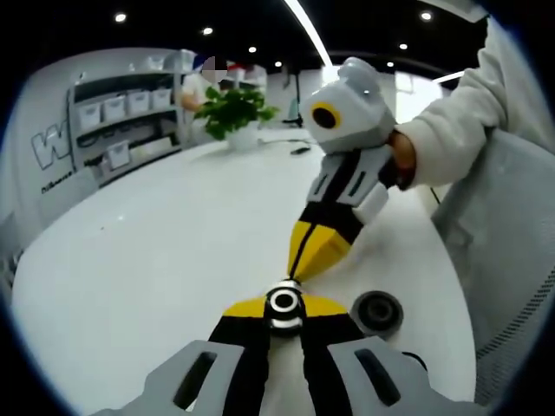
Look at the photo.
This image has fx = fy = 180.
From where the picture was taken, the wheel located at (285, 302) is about 11.5 cm away.
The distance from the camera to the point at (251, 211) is 27.9 cm.
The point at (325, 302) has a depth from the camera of 9.5 cm.
